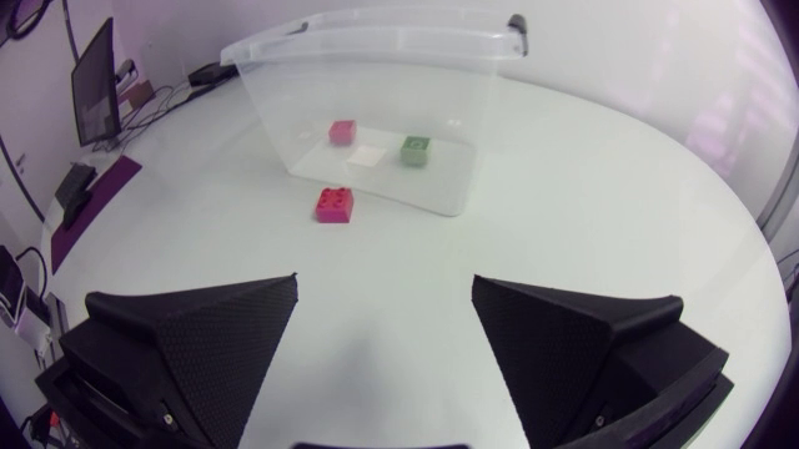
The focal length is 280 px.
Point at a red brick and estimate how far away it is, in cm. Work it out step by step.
Pixel: (333, 205)
Edge pixels: (316, 205), (352, 205)
Size in pixels = 352 - 316 = 36 px
True size ≈ 3.7 cm
Depth = focal length × true size / size in pixels = 280 × 3.7 / 36 = 28.8 cm
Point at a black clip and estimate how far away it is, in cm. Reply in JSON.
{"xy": [517, 23], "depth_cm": 16.7}
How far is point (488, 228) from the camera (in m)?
0.265
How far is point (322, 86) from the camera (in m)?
0.229
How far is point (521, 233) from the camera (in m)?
0.257
